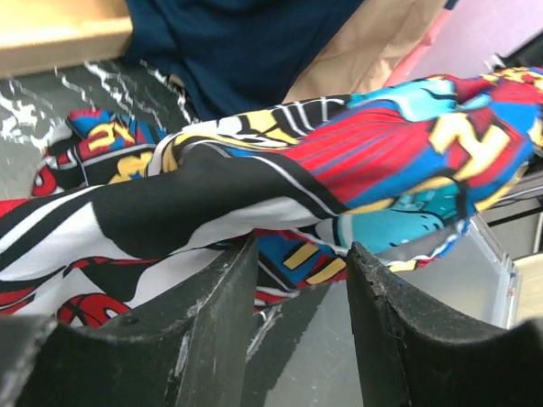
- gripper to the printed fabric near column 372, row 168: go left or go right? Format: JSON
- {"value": "right"}
